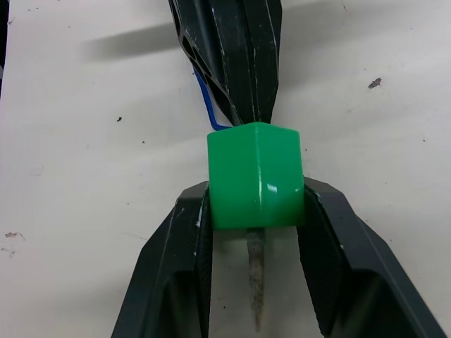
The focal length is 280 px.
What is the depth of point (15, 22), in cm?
13.3
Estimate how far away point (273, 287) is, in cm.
8.3
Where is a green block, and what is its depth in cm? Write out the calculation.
Pixel: (254, 158)
Edges: (252, 123), (258, 226)
Apparent size = √((258 − 252)² + (226 − 123)²) = 103 px
True size ≈ 2.9 cm
Distance from the camera = focal length × true size ÷ apparent size = 280 × 2.9 ÷ 103 = 7.9 cm
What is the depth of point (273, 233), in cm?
9.1
